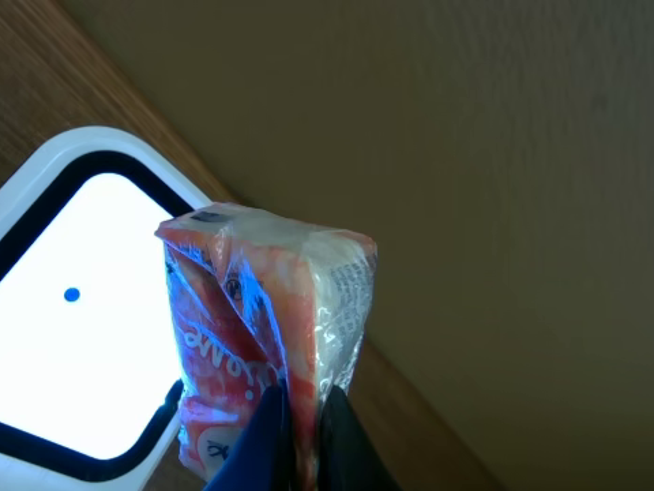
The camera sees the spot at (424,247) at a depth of 27.9 centimeters.
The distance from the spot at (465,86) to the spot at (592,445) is 37.3 centimeters.
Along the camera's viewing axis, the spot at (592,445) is 40.8 centimeters out.
